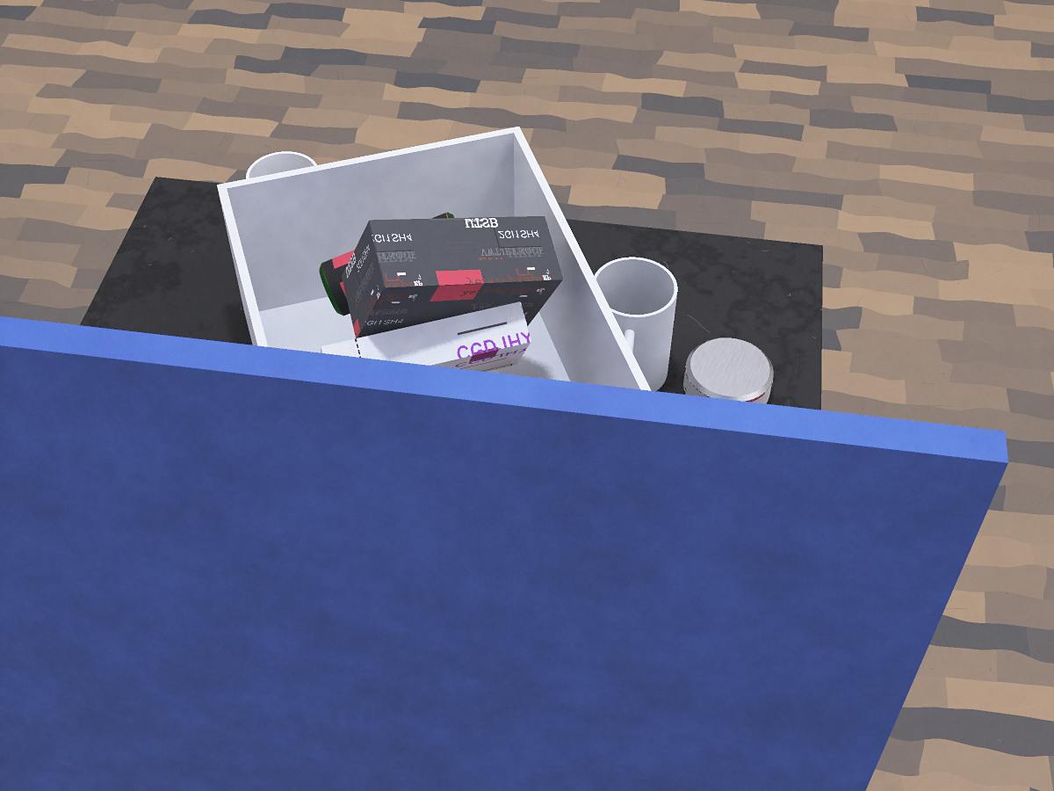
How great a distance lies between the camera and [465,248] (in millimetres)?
1166

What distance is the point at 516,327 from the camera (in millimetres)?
1203

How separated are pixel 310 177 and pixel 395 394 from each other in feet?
2.201

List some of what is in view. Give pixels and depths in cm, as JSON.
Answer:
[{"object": "box", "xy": [448, 270], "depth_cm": 114.9}]

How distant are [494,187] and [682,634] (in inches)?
27.05

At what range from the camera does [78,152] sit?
2.608 metres

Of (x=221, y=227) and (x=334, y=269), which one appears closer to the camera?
(x=334, y=269)

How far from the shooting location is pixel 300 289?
55.43 inches

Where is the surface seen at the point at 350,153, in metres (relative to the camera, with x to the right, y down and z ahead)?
(-0.338, -0.464, 2.610)

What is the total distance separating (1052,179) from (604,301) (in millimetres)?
1691

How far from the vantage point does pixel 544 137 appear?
264.4 cm

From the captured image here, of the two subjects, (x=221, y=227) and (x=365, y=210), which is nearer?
(x=365, y=210)

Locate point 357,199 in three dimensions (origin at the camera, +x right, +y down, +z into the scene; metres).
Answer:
(-0.167, -0.193, 1.344)

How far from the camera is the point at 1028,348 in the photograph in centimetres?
227.9

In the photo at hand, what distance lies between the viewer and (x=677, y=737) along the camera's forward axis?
908mm

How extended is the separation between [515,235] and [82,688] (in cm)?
51.3

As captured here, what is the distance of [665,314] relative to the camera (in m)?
1.265

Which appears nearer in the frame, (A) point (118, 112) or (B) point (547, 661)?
(B) point (547, 661)
